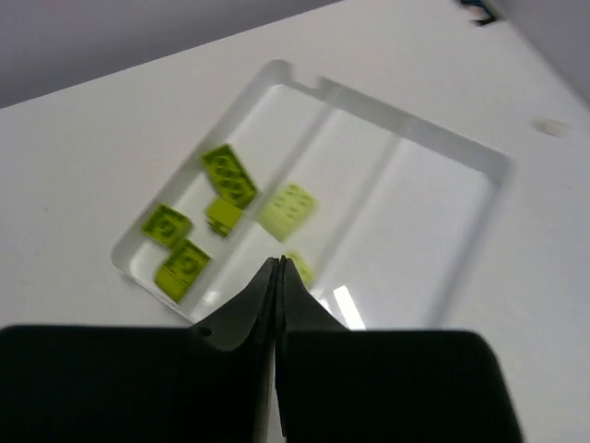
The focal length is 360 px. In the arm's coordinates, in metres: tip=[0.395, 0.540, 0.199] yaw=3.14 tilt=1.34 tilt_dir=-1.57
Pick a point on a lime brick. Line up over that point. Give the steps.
Lime brick: pixel (289, 208)
Spot straight below the gripper: (292, 336)
Error right in the image ≈ -0.002 m
Error up in the image ≈ 0.108 m
Image right, in the arm's axes = (cos(yaw), sin(yaw)) = (cos(3.14), sin(3.14)) = (-1.000, 0.002)
Image up, in the arm's axes = (-sin(yaw), cos(yaw)) = (-0.002, -1.000)
Move = error right * image right + error up * image up = -0.002 * (-1.000, 0.002) + 0.108 * (-0.002, -1.000) = (0.002, -0.108) m
Goal = tip + move = (0.395, 0.540) + (0.002, -0.108) = (0.397, 0.432) m
Length of the move = sqrt(0.002^2 + (-0.108)^2) = 0.108 m
Lined up already (within 0.02 m)? 0.108 >= 0.02, so no
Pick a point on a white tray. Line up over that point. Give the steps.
White tray: pixel (371, 161)
Spot straight below the gripper: (292, 336)
Error right in the image ≈ 0.080 m
Error up in the image ≈ 0.171 m
Image right, in the arm's axes = (cos(yaw), sin(yaw)) = (cos(3.14), sin(3.14)) = (-1.000, 0.002)
Image up, in the arm's axes = (-sin(yaw), cos(yaw)) = (-0.002, -1.000)
Move = error right * image right + error up * image up = 0.080 * (-1.000, 0.002) + 0.171 * (-0.002, -1.000) = (-0.080, -0.171) m
Goal = tip + move = (0.395, 0.540) + (-0.080, -0.171) = (0.315, 0.369) m
Length of the move = sqrt((-0.080)^2 + (-0.171)^2) = 0.189 m
Lined up already (within 0.02 m)? 0.189 >= 0.02, so no
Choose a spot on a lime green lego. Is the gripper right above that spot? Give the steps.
Lime green lego: pixel (187, 260)
Spot straight below the gripper: (292, 336)
Error right in the image ≈ -0.091 m
Error up in the image ≈ 0.059 m
Image right, in the arm's axes = (cos(yaw), sin(yaw)) = (cos(3.14), sin(3.14)) = (-1.000, 0.002)
Image up, in the arm's axes = (-sin(yaw), cos(yaw)) = (-0.002, -1.000)
Move = error right * image right + error up * image up = -0.091 * (-1.000, 0.002) + 0.059 * (-0.002, -1.000) = (0.091, -0.059) m
Goal = tip + move = (0.395, 0.540) + (0.091, -0.059) = (0.486, 0.481) m
Length of the move = sqrt(0.091^2 + (-0.059)^2) = 0.108 m
Lined up (within 0.02 m)? 0.108 >= 0.02, so no
